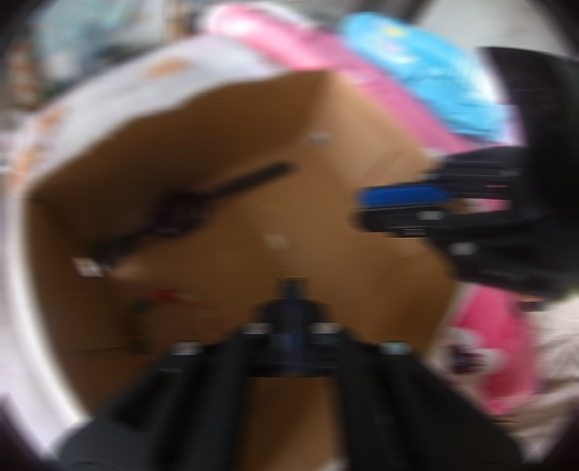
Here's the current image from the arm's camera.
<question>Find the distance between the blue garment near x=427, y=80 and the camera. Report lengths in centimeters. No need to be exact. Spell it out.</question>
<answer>Forty-one centimetres.</answer>
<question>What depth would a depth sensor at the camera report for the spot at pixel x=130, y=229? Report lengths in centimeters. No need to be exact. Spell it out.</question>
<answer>Seventeen centimetres.</answer>
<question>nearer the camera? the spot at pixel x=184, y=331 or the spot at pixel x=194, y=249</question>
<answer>The spot at pixel x=184, y=331.</answer>
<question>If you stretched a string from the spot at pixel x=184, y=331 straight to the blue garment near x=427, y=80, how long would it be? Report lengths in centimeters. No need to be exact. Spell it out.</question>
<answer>Seventy-two centimetres.</answer>
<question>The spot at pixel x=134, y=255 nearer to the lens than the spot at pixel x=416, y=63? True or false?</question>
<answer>True.</answer>
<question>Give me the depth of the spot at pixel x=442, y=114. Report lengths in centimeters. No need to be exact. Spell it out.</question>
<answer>Forty-six centimetres.</answer>
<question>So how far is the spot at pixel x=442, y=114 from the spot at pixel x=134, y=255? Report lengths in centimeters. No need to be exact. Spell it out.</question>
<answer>Seventy-three centimetres.</answer>
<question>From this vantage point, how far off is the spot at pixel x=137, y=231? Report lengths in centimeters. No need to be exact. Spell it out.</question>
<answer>Eighteen centimetres.</answer>
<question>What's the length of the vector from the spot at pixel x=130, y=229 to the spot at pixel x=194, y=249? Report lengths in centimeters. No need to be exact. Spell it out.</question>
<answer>Seven centimetres.</answer>
